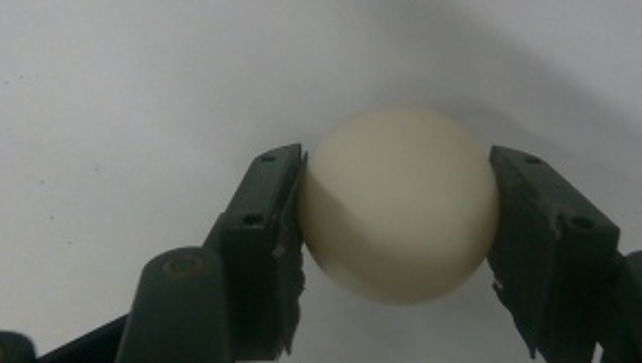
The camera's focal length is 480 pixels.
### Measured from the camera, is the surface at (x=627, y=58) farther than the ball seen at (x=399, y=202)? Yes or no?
yes

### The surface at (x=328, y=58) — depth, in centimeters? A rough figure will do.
14 cm

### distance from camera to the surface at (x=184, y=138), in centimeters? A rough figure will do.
14 cm

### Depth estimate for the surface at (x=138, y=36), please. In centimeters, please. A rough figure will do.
14 cm

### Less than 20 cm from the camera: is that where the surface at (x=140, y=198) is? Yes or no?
yes

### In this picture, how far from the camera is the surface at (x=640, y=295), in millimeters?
59 mm

